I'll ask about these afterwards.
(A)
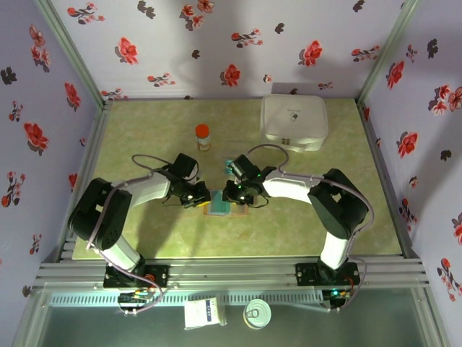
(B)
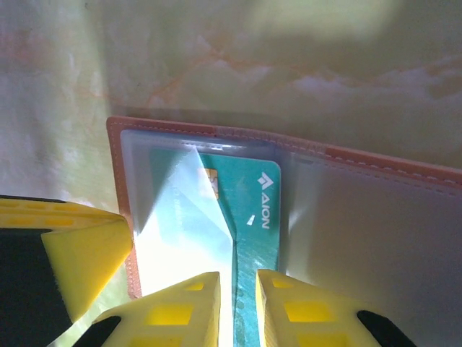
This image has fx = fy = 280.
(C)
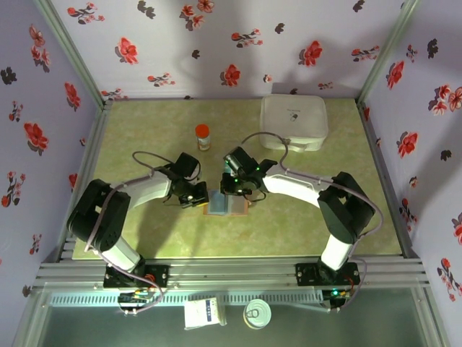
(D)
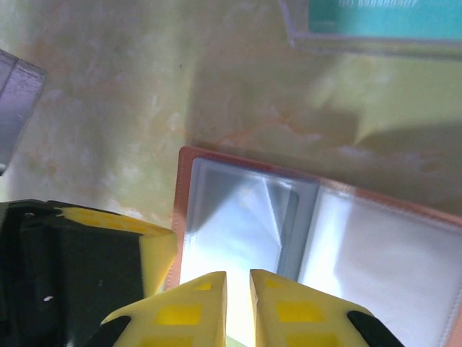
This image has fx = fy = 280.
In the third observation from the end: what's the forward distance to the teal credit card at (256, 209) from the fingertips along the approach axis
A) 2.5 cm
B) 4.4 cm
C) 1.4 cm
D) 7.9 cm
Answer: C
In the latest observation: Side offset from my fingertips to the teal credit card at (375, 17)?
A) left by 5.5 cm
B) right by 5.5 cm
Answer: B
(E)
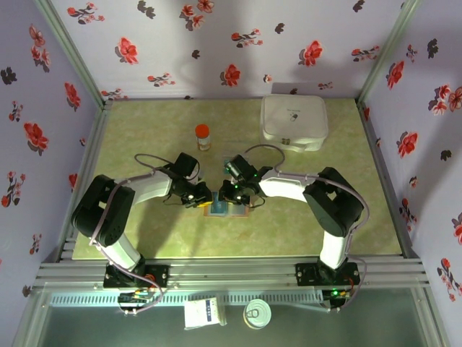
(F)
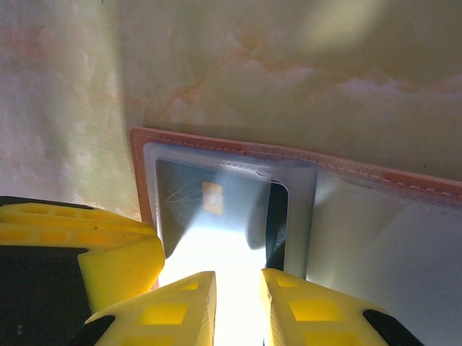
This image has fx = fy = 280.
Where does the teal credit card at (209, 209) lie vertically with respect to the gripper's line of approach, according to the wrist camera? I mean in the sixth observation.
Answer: up by 1.4 cm
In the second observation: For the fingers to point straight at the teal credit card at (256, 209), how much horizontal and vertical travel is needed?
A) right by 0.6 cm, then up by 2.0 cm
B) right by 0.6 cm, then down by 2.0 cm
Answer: A
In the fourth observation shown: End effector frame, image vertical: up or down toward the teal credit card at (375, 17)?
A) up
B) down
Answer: A
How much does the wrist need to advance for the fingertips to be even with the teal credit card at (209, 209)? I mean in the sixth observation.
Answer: 2.4 cm
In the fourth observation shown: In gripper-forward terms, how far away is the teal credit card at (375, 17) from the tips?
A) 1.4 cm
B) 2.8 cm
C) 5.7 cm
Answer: C
